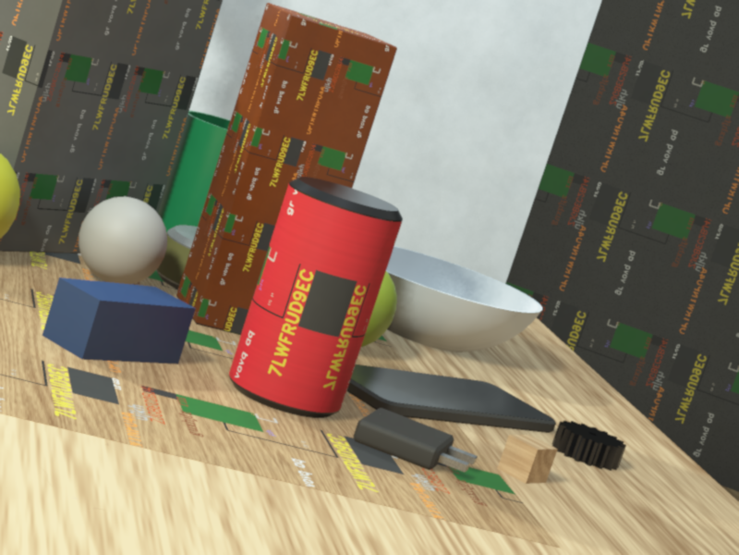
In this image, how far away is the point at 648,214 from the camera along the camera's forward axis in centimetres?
418.8

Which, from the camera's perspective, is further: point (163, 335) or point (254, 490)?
point (163, 335)

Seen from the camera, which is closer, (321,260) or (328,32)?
(321,260)

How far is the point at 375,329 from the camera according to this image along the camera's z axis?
1.169 m

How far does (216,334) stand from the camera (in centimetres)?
111.2

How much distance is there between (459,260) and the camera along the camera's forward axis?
1.705 metres

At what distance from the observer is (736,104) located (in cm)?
411.8

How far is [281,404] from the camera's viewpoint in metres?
0.975

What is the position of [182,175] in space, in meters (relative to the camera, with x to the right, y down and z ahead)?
(-0.134, -0.073, 1.280)

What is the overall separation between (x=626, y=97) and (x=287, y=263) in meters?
3.297

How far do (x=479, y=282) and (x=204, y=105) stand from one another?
0.377 metres

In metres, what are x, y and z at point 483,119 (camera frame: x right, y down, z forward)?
(0.107, -0.148, 1.678)

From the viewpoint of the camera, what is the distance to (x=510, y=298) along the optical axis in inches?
53.57

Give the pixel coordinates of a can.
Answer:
[314, 298]

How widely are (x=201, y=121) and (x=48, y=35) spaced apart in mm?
182

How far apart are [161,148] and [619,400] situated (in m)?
0.383

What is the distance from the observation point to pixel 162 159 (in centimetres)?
125.8

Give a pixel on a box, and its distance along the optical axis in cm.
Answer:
[276, 142], 110.4 cm
